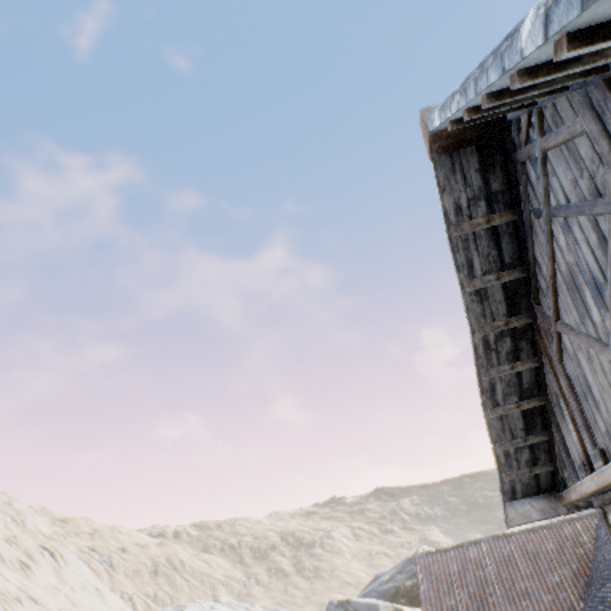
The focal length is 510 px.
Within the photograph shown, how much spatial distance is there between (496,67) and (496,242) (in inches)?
109

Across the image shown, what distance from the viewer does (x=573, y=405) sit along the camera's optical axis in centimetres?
406

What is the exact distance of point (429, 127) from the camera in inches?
156

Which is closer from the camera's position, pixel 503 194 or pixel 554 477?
pixel 503 194

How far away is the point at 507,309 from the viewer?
4.72 m

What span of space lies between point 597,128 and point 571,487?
3.68 m

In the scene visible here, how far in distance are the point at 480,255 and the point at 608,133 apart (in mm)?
2115

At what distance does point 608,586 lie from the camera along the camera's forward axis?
564 inches

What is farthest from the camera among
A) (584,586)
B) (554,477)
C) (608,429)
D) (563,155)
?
(584,586)

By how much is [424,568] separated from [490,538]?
3011mm

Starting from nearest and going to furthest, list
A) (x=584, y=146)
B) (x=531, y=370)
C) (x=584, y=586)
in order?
(x=584, y=146) → (x=531, y=370) → (x=584, y=586)

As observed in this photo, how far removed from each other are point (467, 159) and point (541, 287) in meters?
1.29

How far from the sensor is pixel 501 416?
5.17 metres

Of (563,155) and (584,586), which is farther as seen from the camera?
(584,586)

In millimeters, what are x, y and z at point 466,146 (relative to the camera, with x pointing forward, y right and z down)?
(4194, 1376, -1334)

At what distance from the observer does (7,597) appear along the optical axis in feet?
213

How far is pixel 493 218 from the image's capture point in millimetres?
4381

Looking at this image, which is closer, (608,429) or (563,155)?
(563,155)

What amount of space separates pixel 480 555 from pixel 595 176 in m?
20.8

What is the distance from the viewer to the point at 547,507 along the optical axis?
5406mm

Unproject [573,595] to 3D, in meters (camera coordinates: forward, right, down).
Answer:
(16.63, 9.50, 10.24)

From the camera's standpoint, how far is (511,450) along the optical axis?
5.32 metres

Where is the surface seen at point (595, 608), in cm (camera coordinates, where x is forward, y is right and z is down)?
(1464, 912, 948)
